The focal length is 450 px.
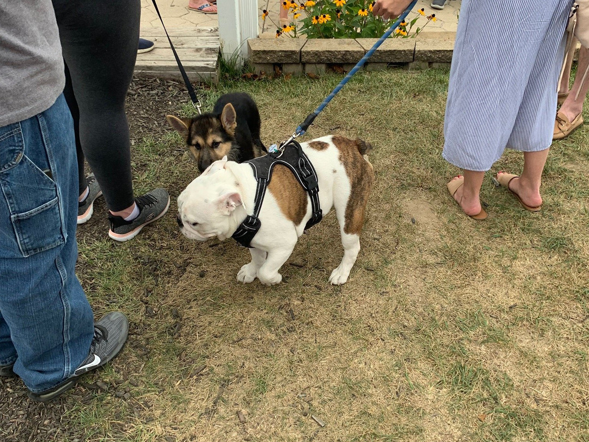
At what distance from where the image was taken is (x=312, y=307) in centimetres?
315

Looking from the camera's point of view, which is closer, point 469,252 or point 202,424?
point 202,424

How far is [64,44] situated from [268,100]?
115 inches

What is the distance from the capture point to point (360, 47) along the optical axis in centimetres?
533

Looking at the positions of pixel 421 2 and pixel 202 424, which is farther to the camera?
pixel 421 2

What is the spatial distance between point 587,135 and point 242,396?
423 cm

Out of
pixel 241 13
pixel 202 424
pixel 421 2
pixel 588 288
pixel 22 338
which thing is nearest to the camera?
pixel 22 338

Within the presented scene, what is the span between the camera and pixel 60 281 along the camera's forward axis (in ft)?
6.78

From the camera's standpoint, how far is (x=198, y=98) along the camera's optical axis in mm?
5110

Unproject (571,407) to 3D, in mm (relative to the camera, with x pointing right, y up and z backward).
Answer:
(1595, -1071, -2571)

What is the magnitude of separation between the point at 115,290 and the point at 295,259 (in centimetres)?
134

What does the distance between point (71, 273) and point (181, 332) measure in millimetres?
1016

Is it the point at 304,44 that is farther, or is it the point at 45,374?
the point at 304,44

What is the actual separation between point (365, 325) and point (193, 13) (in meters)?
6.01

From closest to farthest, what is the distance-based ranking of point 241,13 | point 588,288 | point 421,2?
point 588,288 < point 241,13 < point 421,2

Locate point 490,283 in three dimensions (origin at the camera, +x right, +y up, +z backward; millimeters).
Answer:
(1436, -459, -3278)

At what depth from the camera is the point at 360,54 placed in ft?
17.5

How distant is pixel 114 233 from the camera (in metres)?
3.55

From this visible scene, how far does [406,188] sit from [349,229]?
52.7 inches

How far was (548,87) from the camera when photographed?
3124mm

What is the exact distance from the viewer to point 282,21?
20.9ft

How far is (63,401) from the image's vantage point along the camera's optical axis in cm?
258

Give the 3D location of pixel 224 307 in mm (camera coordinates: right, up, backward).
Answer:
(-493, -611, -3151)
